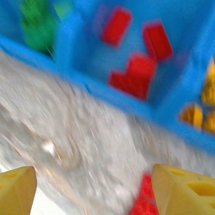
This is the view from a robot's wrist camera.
forward distance from fingertips along the approach axis to the loose red lego seen at (143, 199) = 4.1 inches.
lateral move to align with the loose red lego seen at (143, 199) = 3.0 inches right.
